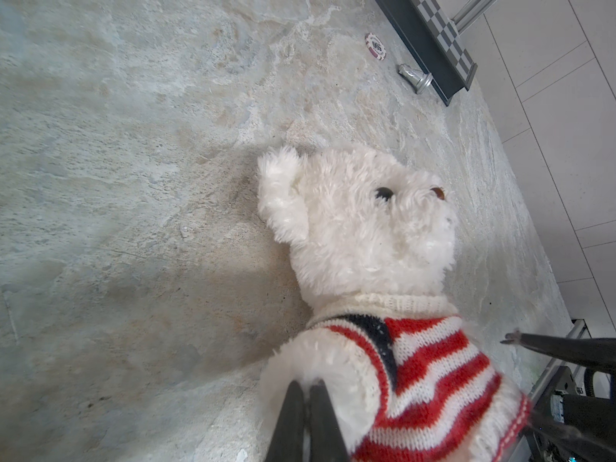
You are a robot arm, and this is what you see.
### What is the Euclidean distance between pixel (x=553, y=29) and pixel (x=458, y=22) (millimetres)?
204 millimetres

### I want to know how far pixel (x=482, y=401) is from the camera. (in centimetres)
12.6 centimetres

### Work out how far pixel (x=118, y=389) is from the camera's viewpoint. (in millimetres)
128 millimetres

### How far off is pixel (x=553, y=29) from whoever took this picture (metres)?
0.577 metres

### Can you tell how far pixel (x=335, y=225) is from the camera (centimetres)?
15.2 centimetres

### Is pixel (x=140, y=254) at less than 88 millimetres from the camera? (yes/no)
no

